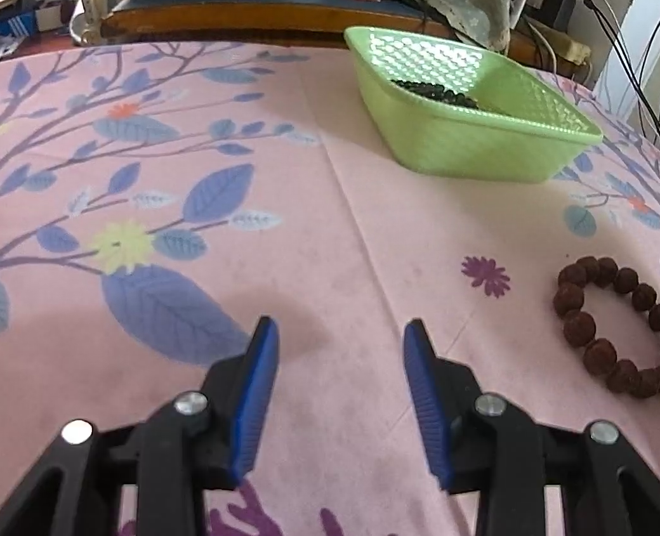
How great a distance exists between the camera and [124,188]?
18.4cm

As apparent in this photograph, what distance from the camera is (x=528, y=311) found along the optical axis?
17.0cm

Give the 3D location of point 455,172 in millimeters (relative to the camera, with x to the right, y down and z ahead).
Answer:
(79, -59, 230)

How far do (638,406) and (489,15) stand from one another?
463 mm

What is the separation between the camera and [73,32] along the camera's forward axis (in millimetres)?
1035

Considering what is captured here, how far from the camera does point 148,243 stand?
6.43 inches

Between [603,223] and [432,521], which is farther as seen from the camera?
[603,223]

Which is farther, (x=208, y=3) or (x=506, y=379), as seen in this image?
(x=208, y=3)

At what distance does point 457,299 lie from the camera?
17.0cm

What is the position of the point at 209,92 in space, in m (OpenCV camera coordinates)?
(-0.093, -0.133, 0.268)

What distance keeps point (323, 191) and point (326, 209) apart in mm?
15

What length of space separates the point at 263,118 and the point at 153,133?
0.245 ft

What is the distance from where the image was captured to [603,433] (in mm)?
63

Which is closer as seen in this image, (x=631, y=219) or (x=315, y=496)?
(x=315, y=496)

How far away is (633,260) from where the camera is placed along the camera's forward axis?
21.1 cm

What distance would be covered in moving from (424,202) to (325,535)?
17.3 centimetres

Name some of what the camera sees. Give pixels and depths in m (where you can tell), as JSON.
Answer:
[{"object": "brown bead bracelet", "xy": [619, 327]}, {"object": "green basket", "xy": [492, 143], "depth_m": 0.207}]

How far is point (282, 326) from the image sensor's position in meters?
0.149
